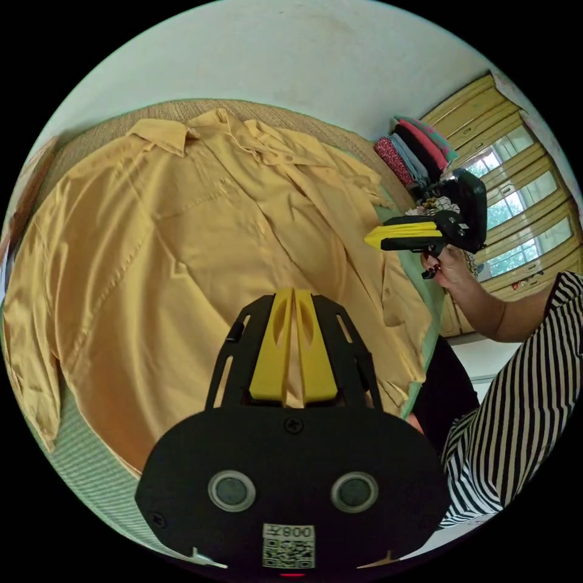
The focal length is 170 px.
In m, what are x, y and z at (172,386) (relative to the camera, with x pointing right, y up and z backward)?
(-0.100, -0.074, -0.108)

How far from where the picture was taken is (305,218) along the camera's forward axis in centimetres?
22.7

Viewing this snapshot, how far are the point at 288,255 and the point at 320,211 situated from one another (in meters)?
0.108

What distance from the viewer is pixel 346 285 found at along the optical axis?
0.225 meters

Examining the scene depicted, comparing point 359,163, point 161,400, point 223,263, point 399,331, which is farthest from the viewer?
point 359,163

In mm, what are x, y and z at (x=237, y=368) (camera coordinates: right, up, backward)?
(-25, -31, -69)

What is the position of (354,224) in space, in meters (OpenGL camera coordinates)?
(0.109, 0.132, -0.281)

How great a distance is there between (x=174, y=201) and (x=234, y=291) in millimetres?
133

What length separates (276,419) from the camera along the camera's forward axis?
0.158ft

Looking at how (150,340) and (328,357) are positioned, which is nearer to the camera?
(328,357)

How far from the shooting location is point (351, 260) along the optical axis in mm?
245

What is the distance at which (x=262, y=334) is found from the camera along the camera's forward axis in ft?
0.285

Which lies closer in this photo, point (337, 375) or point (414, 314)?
point (337, 375)

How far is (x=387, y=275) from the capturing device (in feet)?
0.929

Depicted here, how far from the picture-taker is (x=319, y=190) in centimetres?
26.5

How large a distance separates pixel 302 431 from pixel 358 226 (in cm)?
32.0

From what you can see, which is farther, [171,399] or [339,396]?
[171,399]

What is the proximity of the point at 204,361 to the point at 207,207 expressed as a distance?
167 millimetres

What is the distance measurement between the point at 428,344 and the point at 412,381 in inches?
4.27

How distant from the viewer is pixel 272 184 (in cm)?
22.0

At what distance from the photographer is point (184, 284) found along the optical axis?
0.136 metres

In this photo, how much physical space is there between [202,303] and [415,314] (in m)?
0.370

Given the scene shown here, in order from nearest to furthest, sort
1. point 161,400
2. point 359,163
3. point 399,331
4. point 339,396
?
point 339,396, point 161,400, point 399,331, point 359,163
